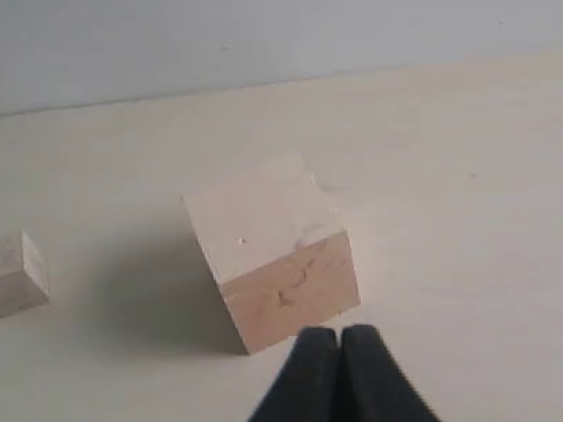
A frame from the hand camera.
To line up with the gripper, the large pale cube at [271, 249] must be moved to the right in this image.
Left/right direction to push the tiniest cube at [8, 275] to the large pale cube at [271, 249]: right.
